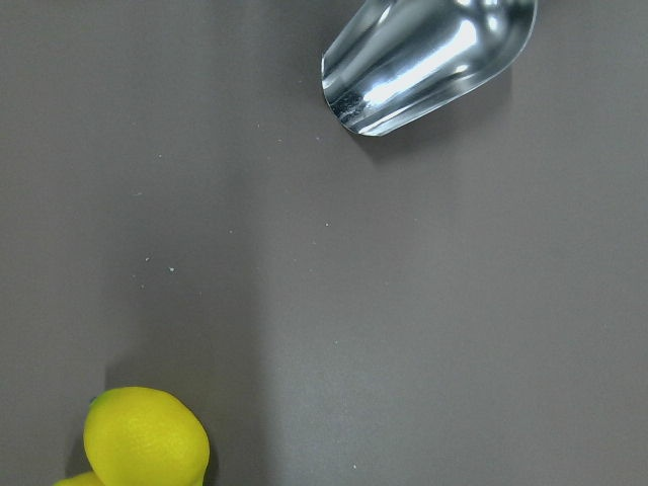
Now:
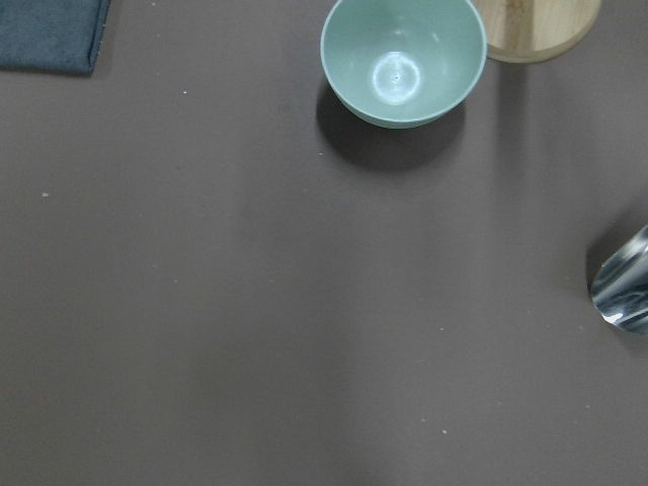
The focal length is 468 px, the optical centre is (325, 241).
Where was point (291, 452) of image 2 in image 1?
[4, 308]
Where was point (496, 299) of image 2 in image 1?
[219, 112]
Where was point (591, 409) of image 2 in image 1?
[329, 225]
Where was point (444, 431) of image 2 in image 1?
[171, 267]
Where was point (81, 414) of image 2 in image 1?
out of view
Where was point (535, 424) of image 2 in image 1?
[269, 248]
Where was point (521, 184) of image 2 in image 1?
out of view
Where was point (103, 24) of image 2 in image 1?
out of view
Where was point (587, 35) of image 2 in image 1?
out of view
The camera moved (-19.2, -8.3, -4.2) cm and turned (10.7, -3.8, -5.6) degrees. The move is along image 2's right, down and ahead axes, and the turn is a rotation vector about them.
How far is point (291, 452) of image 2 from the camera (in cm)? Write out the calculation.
In image 1: (4, 308)
Lens distortion: small
Corrected for the turn = (4, 308) rotated by (-10.7, 3.8, 5.6) degrees = (28, 365)
Parallax in x = 28 - 291 = -263 px
Pixels from centre = 28 - 325 = -297 px
Depth = (focal length * move right - pixels from centre * move ahead) / parallax = (468 * (-19.2) - (-297) * (-4.2)) / (-263) = (-8985.6 - 1247.4) / (-263) = -10233 / (-263) = 38.9 cm
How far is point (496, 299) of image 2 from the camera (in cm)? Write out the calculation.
In image 1: (219, 112)
Lens distortion: small
Corrected for the turn = (219, 112) rotated by (-10.7, 3.8, 5.6) degrees = (263, 196)
Parallax in x = 263 - 496 = -233 px
Pixels from centre = 263 - 325 = -62 px
Depth = (focal length * move right - pixels from centre * move ahead) / parallax = (468 * (-19.2) - (-62) * (-4.2)) / (-233) = (-8985.6 - 260.4) / (-233) = -9246 / (-233) = 39.7 cm
